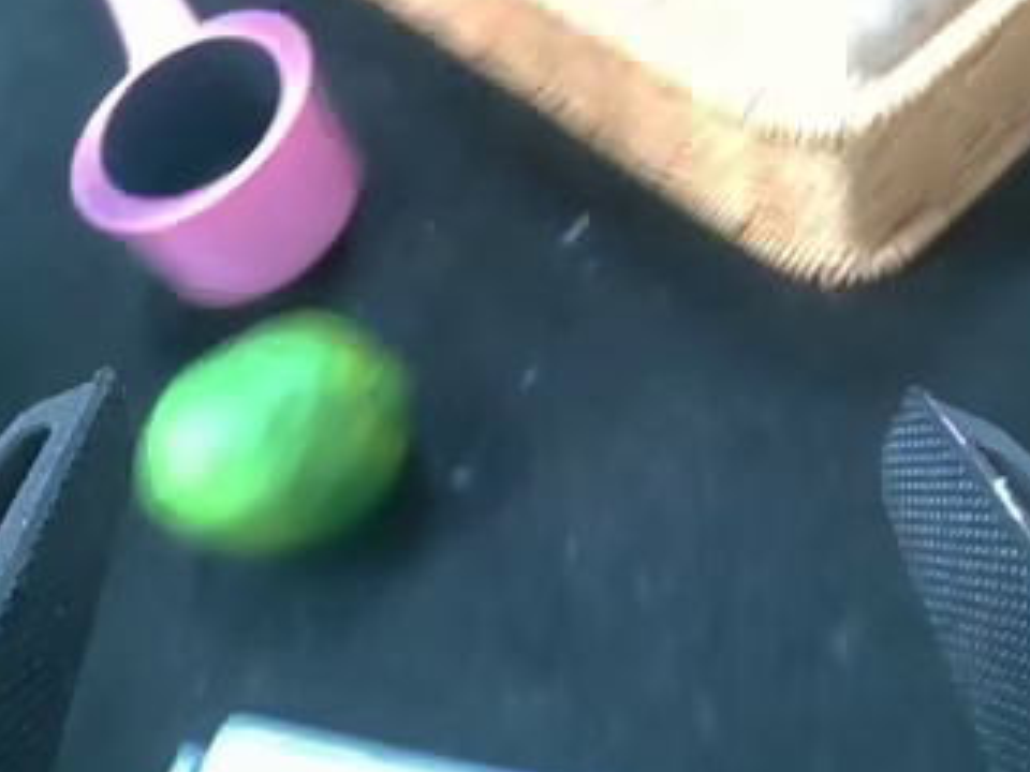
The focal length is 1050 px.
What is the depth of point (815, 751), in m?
0.25
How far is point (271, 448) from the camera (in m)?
0.28
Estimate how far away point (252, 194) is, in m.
0.34
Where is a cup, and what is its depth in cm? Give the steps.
Location: (217, 107)
Edge pixels: (101, 229), (268, 13)
Size in pixels = √((268 − 101)² + (229 − 13)²) = 273 px
Physical size ≈ 9.7 cm
Depth = focal length × physical size / size in pixels = 1050 × 9.7 / 273 = 37.3 cm
